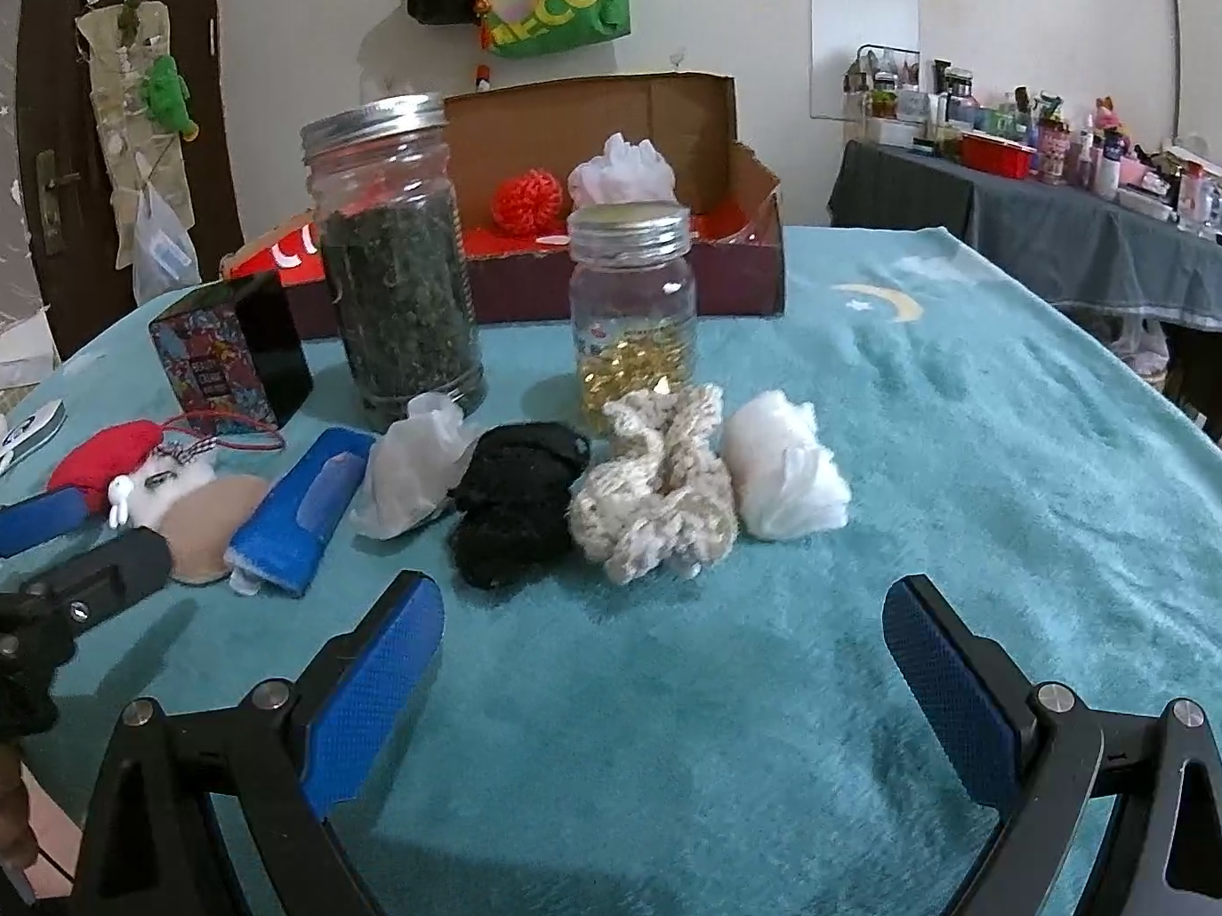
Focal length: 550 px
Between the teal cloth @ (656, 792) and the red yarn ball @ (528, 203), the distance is 45 centimetres.
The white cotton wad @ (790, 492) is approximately 3 centimetres in width.
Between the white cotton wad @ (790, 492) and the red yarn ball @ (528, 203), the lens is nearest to the white cotton wad.
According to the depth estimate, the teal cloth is 9 centimetres from the camera.
